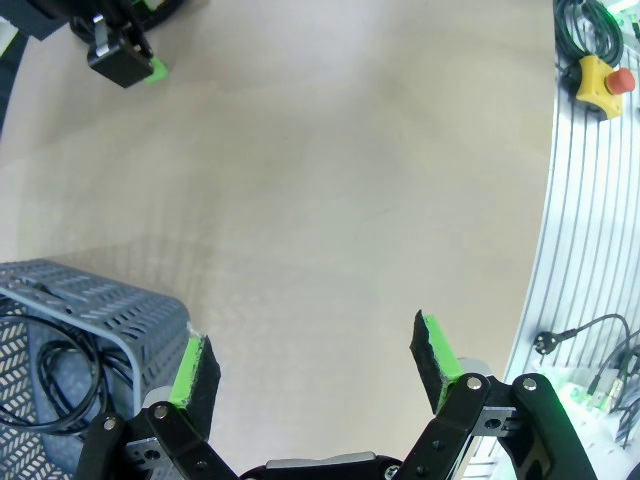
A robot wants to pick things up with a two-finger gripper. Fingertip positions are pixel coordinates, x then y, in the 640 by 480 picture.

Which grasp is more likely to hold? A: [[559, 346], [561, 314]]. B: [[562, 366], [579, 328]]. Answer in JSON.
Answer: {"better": "A", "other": "finger_hits_object"}

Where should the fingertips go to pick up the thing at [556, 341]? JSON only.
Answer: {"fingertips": [[537, 358], [555, 318]]}

